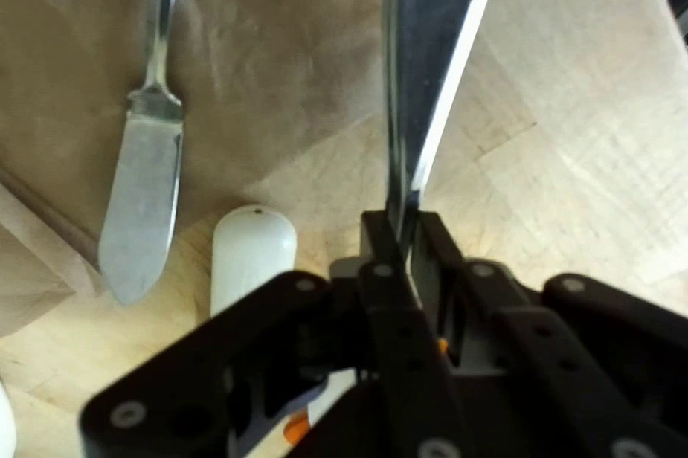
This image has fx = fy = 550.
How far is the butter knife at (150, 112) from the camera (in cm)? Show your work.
Actual span ~ 1.7 cm
Endpoints: (127, 109), (184, 118)
Span in pixels = sqrt((184 - 127)**2 + (118 - 109)**2) = 58 px
Depth = focal length * actual span / span in pixels = 550 * 1.7 / 58 = 16.1 cm
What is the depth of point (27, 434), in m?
0.293
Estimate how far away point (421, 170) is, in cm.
15.2
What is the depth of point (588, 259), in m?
0.213
